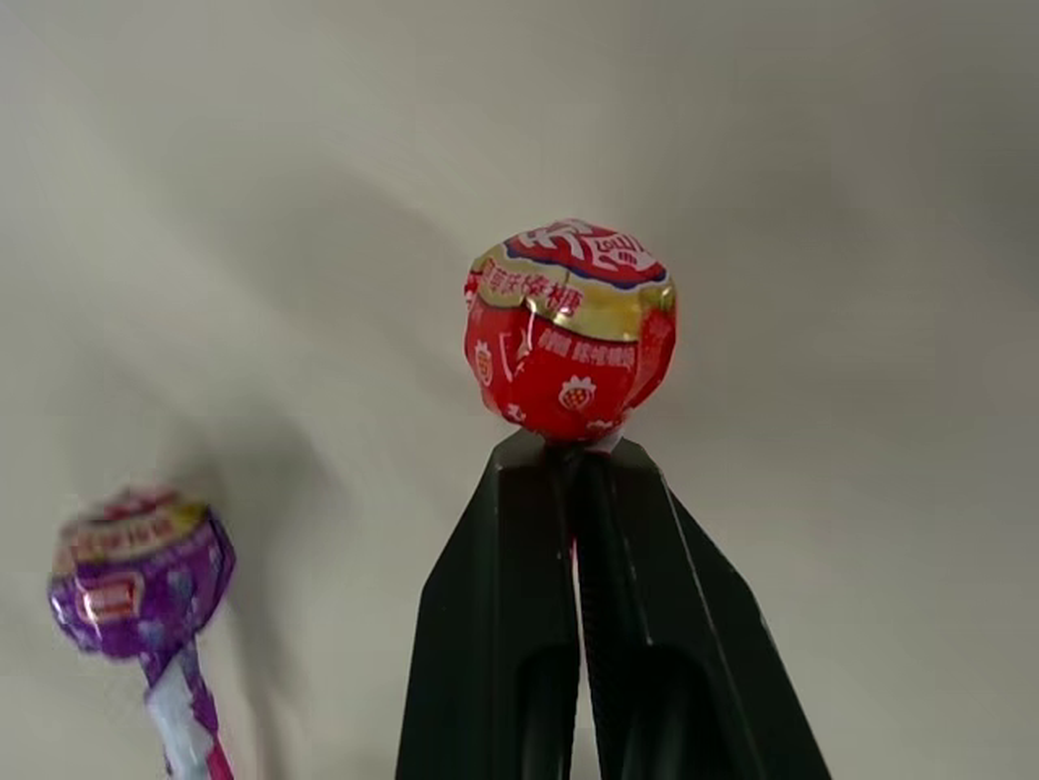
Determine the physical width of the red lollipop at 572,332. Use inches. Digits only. 1.1
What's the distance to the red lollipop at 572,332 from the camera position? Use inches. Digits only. 3.0
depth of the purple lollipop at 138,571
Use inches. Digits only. 4.7
